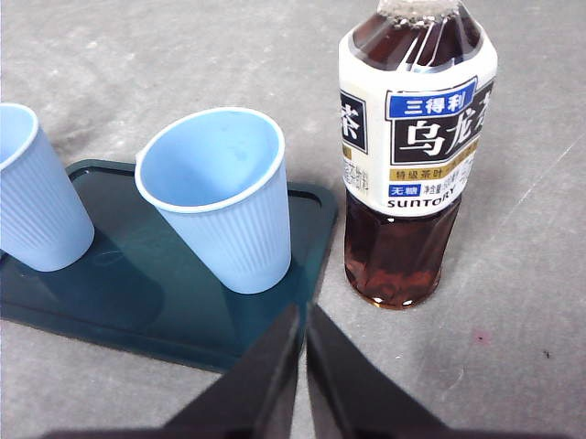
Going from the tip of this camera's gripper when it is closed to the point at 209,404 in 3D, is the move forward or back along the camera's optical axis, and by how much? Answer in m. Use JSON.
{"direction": "back", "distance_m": 0.051}

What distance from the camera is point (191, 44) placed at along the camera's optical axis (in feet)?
1.789

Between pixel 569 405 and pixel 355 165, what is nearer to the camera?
pixel 355 165

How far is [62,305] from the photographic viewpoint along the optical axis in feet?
1.012

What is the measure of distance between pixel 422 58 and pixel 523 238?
20.9 centimetres

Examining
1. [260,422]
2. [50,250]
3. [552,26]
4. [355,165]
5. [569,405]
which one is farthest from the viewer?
[552,26]

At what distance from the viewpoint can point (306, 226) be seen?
0.329 metres

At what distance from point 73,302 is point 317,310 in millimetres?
262

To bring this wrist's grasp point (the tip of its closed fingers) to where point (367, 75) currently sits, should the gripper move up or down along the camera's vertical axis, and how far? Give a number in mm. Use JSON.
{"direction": "up", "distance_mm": 83}

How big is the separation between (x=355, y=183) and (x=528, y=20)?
0.431 m

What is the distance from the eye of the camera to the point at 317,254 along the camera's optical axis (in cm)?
30.6

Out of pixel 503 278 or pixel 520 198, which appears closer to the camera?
pixel 503 278

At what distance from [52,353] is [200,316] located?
0.105 meters

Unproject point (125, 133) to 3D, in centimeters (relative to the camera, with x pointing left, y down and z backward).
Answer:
(18.5, -9.1, -43.9)

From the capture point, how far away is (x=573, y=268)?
0.931 ft

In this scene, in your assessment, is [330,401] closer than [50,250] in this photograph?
Yes

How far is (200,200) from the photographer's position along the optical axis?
283 millimetres

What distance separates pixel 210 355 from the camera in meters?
0.269

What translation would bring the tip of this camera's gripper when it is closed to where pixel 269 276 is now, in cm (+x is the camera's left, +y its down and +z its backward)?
(2.2, 1.0, -16.0)

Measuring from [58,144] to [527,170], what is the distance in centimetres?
45.5

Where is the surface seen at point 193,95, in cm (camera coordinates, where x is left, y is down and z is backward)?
(12.1, -13.9, -46.9)

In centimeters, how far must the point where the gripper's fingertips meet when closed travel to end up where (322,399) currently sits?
3.3

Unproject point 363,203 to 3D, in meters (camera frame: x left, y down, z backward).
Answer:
(-0.032, -0.008, -0.208)

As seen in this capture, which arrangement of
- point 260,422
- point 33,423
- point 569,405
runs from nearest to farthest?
point 260,422
point 569,405
point 33,423

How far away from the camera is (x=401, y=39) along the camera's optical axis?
0.488ft

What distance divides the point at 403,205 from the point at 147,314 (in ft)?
0.658

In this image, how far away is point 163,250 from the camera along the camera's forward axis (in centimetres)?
33.1
